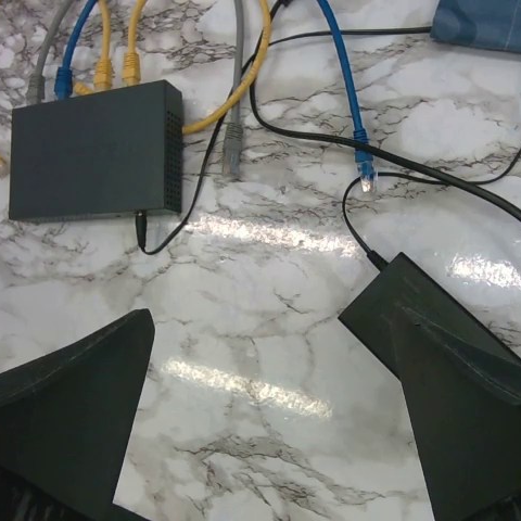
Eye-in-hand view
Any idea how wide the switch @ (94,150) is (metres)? 0.101
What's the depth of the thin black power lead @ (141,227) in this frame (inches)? 13.1
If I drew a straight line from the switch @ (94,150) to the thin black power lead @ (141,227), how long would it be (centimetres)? 7.5
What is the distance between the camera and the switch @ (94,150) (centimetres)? 34.0
